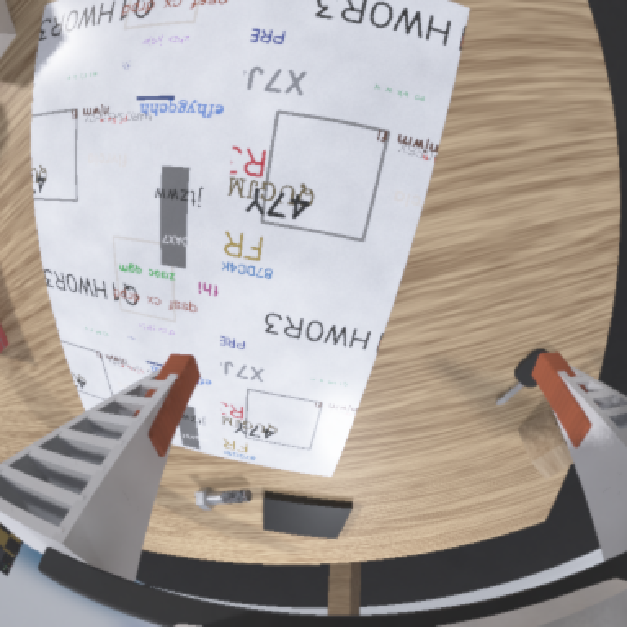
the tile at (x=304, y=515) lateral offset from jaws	left 3.5 cm
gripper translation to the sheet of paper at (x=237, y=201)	left 5.4 cm, up 3.2 cm and forward 7.2 cm
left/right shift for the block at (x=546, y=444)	right 13.2 cm
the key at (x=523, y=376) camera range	17.9 cm
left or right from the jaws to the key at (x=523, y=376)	right
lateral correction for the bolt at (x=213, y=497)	left
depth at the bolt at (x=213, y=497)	25.2 cm
